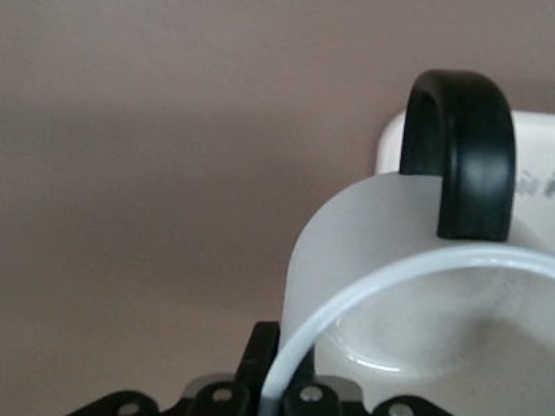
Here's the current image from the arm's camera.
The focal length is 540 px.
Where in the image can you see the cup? (422, 289)
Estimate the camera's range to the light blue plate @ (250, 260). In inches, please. can't see any light blue plate
